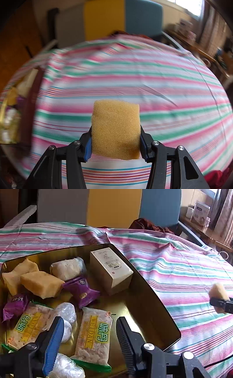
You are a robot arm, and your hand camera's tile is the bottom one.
Prompt: what is distance between the spot at pixel (137, 207) and the white box @ (111, 269)
Report lengths in inches. Format: JSON
Response: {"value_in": 33.0}

Prompt: Please verify whether the lens is less than 7 inches from the white box @ (111, 269). Format: JSON
Response: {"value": false}

Prompt: which is deeper the gold tin tray @ (151, 297) or the striped tablecloth @ (183, 265)
Format: JSON
Response: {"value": "striped tablecloth"}

Prompt: How far off is the spot at pixel (71, 243) from whoever took this picture, in inches? Format: JSON
Response: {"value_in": 16.2}

Prompt: Camera-to-spot at pixel (163, 196) range, in inches? Format: JSON
Response: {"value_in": 34.9}

Prompt: What is the distance between the camera and the spot at pixel (137, 207), in inches? Format: JSON
Response: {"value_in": 35.7}

Prompt: Which one is more in the foreground, the spot at pixel (11, 197) or the spot at pixel (88, 333)? Format: JSON
Response: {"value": "spot at pixel (88, 333)"}

Prompt: Quick check: how far is the striped tablecloth @ (183, 265) from the spot at pixel (71, 243), in inches? Format: JSON
Response: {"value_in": 15.9}

